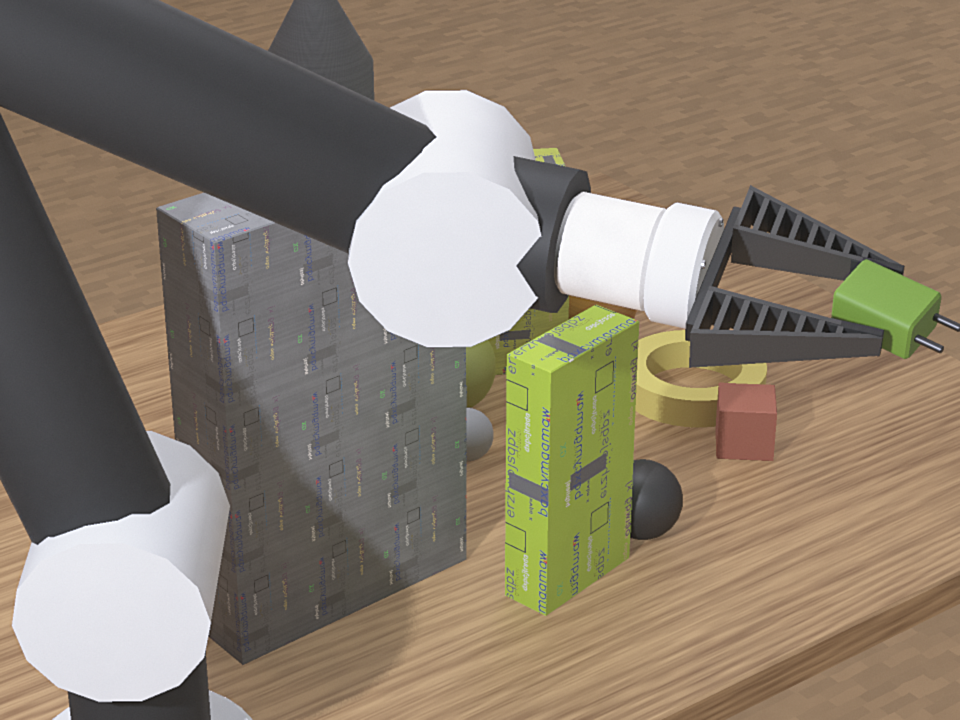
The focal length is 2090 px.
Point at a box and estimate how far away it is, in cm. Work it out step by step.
Pixel: (306, 426)
Endpoints: (174, 432), (465, 409)
Size in the image = sqrt((465 - 174)^2 + (432 - 409)^2) = 292 px
Actual size ≈ 19.9 cm
Depth = focal length * actual size / size in the image = 2090 * 19.9 / 292 = 142.4 cm
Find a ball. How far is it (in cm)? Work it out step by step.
Pixel: (654, 500)
Endpoints: (655, 537), (658, 463)
Size in the image = sqrt((658 - 655)^2 + (537 - 463)^2) = 74 px
Actual size ≈ 5.1 cm
Depth = focal length * actual size / size in the image = 2090 * 5.1 / 74 = 144.0 cm
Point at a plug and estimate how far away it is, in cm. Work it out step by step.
Pixel: (891, 308)
Endpoints: (838, 287), (932, 330)
Size in the image = sqrt((932 - 838)^2 + (330 - 287)^2) = 103 px
Actual size ≈ 5.4 cm
Depth = focal length * actual size / size in the image = 2090 * 5.4 / 103 = 109.6 cm
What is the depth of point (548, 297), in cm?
111.7
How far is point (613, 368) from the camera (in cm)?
135.8
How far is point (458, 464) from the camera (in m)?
1.409
